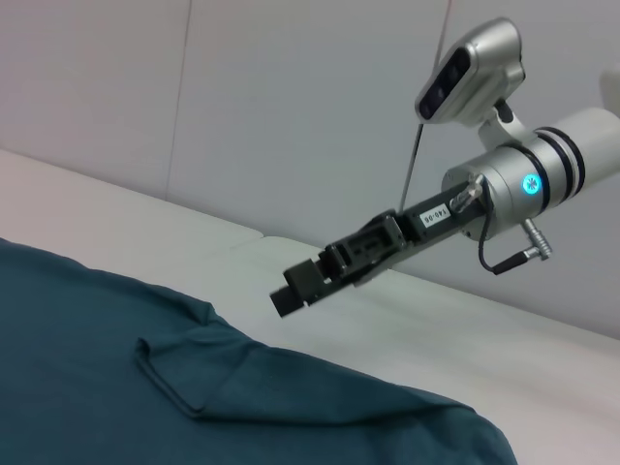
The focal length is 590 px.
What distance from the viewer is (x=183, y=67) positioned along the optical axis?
3.031ft

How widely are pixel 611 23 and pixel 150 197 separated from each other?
2.305 ft

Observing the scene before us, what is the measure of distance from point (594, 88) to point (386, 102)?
0.256 metres

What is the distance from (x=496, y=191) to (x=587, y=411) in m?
0.233

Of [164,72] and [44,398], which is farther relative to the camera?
[164,72]

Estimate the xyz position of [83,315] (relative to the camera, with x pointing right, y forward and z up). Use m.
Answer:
(-0.186, 0.502, -0.067)

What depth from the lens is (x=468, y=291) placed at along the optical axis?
0.816 meters

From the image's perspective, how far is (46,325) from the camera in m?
0.473

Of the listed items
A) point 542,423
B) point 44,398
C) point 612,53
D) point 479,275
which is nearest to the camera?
point 44,398

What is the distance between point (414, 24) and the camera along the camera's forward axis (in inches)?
30.85

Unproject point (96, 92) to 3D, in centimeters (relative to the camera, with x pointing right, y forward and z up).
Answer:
(-34.6, 99.5, 24.1)

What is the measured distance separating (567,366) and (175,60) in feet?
2.289

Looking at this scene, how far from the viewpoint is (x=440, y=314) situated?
70.1 cm

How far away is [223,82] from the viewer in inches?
35.55

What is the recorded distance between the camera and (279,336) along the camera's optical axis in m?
0.547

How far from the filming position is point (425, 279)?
0.836 metres

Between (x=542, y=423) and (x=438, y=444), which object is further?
(x=542, y=423)

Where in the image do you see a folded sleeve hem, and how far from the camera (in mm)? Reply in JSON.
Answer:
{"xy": [170, 388], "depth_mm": 413}
